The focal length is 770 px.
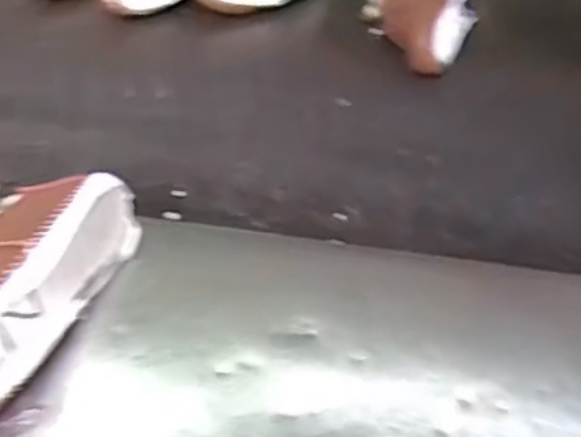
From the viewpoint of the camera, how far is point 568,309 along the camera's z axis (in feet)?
1.873

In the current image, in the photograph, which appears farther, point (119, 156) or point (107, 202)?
point (119, 156)

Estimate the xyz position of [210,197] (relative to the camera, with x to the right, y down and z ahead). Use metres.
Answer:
(-0.070, -0.018, 0.669)

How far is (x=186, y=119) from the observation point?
0.739 metres

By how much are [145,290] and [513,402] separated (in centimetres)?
25.3

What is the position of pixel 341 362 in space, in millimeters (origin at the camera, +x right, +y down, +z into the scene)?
(33, 95, 505)

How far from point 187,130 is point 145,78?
0.318 ft

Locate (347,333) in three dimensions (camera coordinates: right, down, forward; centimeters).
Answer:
(3.8, 7.8, 52.3)

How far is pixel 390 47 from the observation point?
91.8cm

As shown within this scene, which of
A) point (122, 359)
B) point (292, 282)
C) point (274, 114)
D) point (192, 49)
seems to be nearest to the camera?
point (122, 359)

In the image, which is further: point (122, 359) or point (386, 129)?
point (386, 129)

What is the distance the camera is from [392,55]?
0.898m

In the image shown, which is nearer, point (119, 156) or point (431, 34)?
point (119, 156)

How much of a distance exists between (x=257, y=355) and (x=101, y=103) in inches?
14.00

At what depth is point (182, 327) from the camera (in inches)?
19.86

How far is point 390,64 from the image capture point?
87.5 centimetres

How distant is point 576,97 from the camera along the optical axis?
91.1 centimetres

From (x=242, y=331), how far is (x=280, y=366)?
0.119ft

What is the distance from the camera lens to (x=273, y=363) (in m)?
0.494

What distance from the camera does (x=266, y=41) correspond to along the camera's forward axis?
0.872m

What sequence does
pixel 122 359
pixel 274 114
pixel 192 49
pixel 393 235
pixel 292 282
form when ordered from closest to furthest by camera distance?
pixel 122 359, pixel 292 282, pixel 393 235, pixel 274 114, pixel 192 49

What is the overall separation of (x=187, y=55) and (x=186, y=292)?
0.377 meters

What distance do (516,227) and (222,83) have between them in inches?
12.54
